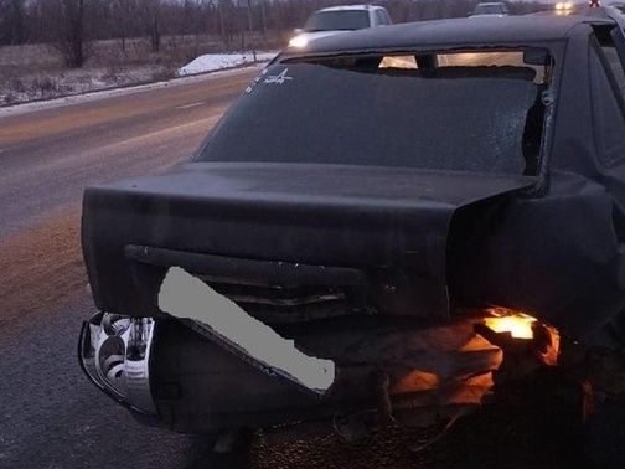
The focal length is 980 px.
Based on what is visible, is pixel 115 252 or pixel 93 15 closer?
pixel 115 252

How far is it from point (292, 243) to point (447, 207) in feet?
1.55

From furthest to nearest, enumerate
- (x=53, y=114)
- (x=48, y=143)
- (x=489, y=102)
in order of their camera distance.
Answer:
(x=53, y=114)
(x=48, y=143)
(x=489, y=102)

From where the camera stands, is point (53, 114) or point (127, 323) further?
point (53, 114)

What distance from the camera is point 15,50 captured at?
70989mm

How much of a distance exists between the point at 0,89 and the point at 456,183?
29464mm

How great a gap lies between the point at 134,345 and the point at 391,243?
100cm

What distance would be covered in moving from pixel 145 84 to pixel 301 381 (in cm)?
3087

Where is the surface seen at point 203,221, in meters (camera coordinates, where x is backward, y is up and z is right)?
(-2.99, 0.04, -0.33)

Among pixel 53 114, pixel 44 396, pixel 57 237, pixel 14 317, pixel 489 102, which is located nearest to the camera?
pixel 489 102

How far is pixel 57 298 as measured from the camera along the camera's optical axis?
6252 millimetres

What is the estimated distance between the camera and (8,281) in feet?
22.1

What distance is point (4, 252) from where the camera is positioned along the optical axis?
7.66 meters

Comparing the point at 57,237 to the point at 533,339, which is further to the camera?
the point at 57,237

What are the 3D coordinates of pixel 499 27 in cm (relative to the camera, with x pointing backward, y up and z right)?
(-391, 83, 75)

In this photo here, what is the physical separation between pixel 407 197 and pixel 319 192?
30 cm

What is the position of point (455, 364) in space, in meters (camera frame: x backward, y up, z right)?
(-3.04, -0.40, 0.45)

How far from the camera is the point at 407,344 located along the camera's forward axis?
3002mm

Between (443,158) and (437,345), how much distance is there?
0.78 metres

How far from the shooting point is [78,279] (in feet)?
22.1

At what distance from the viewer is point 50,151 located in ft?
47.4

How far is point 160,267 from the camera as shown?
3.05 m

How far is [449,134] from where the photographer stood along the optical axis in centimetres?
355
